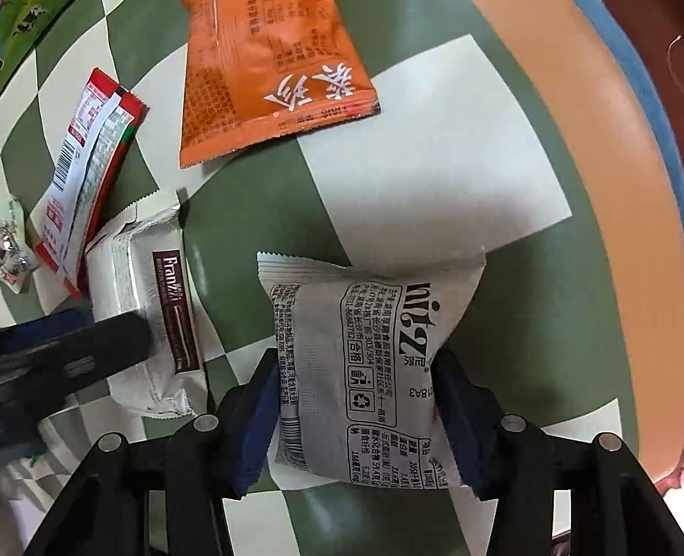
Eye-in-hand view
Guess how far the spot at column 578, row 198 is from the lens. Measure in centimeters. Return JSON. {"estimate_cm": 10.0}
What's the depth to the green-and-cream checked cloth at pixel column 438, row 158, in centimeters? Return JSON. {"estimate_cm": 11.4}
Quick one: the grey snack packet at pixel column 366, row 364 or the spot at column 198, row 517, which is farther out from the camera? Return JSON. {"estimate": "grey snack packet at pixel column 366, row 364"}
